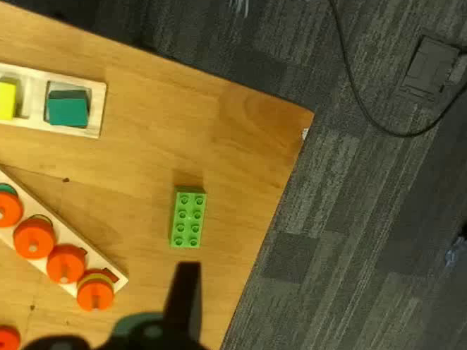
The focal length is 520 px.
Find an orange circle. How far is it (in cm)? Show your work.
Pixel: (2, 205)
Opposite edges: (1, 191), (1, 227)
Span in the image = 227 - 191 = 36 px
Actual span ≈ 3.6 cm
Depth = focal length × actual span / span in the image = 520 × 3.6 / 36 = 52.0 cm
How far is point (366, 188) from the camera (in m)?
1.626
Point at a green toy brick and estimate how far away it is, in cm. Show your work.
Pixel: (187, 226)
Opposite edges: (184, 247), (192, 187)
Span in the image = √((192 - 184)² + (247 - 187)²) = 61 px
Actual span ≈ 6.6 cm
Depth = focal length × actual span / span in the image = 520 × 6.6 / 61 = 56.3 cm
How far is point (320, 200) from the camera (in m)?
1.604
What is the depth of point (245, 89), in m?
0.525
